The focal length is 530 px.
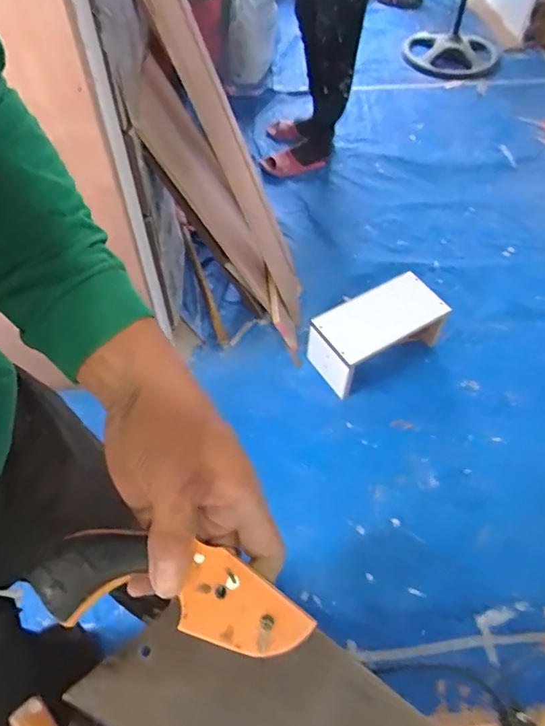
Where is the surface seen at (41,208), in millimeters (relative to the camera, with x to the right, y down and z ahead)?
(-143, -96, 326)

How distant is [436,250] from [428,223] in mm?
155

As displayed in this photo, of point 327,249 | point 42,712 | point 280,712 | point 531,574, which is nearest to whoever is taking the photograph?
point 280,712

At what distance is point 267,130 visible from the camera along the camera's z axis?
90.16 inches

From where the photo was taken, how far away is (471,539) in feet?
4.270

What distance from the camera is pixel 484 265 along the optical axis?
187.6cm

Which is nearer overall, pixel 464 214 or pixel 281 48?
pixel 464 214

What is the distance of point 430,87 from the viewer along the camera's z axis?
251.3 centimetres

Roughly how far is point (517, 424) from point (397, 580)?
572mm

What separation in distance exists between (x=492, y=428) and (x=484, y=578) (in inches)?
16.51

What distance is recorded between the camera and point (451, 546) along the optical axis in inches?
50.94

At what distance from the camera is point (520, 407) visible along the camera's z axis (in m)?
1.520

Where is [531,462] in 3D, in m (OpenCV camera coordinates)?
(0.701, 0.270, 1.422)

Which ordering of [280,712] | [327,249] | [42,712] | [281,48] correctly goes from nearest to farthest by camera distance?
[280,712] → [42,712] → [327,249] → [281,48]

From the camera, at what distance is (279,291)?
156.7cm

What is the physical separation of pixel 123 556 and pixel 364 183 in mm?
2085

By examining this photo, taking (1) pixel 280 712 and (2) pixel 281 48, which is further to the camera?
(2) pixel 281 48

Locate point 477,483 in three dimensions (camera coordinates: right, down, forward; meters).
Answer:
(0.539, 0.316, 1.379)

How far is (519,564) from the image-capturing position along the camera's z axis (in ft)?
4.131

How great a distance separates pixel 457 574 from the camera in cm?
125.9

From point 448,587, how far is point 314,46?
1.695 meters

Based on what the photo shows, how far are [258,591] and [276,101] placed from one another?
2424 mm

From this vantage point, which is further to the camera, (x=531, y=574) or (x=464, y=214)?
(x=464, y=214)
